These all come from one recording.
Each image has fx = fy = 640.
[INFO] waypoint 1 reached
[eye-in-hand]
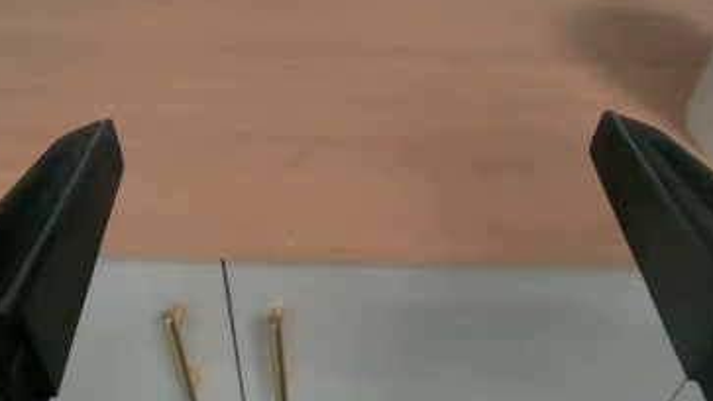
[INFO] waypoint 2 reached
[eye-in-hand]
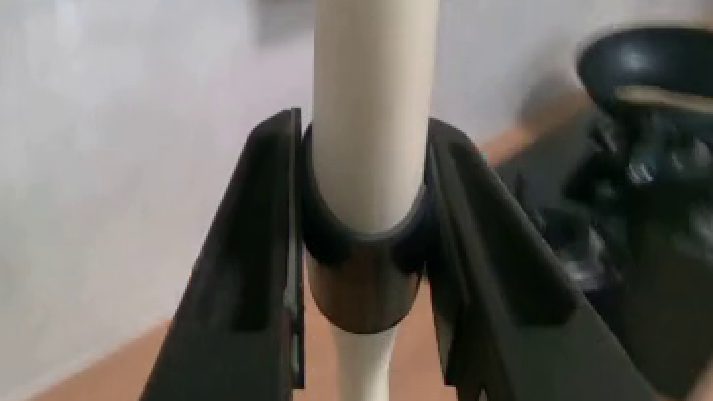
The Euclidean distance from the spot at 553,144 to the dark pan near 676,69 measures 0.28 m.
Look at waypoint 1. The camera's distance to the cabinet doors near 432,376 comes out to 0.59 m.
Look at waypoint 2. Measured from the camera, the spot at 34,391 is 0.68 m away.
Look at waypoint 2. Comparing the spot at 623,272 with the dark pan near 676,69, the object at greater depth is the dark pan near 676,69.
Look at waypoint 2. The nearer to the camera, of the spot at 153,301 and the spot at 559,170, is the spot at 153,301.
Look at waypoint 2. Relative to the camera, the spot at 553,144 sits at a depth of 1.24 m.
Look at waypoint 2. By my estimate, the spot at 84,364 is 0.72 m from the camera.
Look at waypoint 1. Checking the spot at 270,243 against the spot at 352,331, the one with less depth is the spot at 270,243.
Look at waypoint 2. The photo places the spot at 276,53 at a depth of 0.80 m.
